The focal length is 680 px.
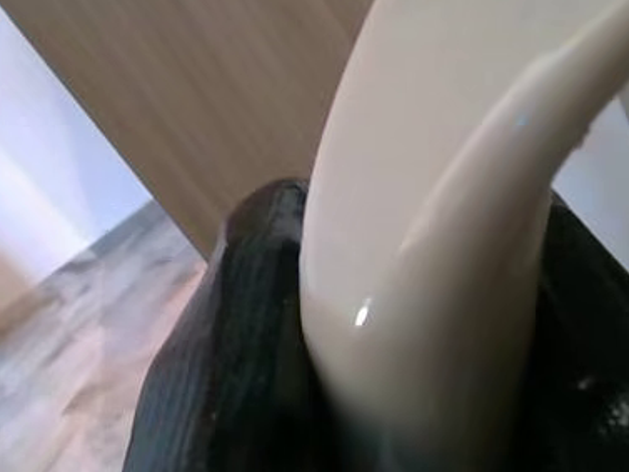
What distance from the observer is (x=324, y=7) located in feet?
3.020

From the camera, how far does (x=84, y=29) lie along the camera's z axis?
2.798 feet

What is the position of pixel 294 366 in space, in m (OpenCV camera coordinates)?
(-0.002, 0.012, 0.061)

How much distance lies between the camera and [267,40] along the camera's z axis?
36.11 inches

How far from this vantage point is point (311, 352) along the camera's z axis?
6.3cm

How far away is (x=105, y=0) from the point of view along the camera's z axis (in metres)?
0.848

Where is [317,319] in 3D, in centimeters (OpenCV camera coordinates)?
(0.0, 0.8, 6.2)

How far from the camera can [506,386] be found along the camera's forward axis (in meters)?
0.061

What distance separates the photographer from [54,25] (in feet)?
2.768

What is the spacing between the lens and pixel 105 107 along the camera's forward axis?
892 millimetres

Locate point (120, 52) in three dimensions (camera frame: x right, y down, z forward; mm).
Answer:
(-255, -243, 873)

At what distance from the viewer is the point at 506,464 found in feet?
0.217
